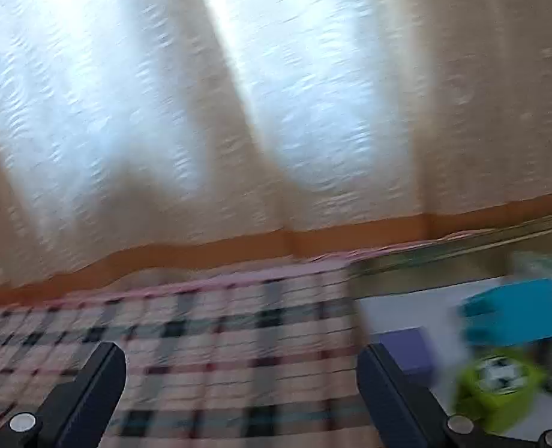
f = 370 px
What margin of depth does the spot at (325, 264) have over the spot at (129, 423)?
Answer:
roughly 15.2 cm
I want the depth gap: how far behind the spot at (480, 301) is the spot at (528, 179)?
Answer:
roughly 16.2 cm
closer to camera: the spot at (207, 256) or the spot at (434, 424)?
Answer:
the spot at (434, 424)
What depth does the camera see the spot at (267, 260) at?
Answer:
roughly 37.7 cm
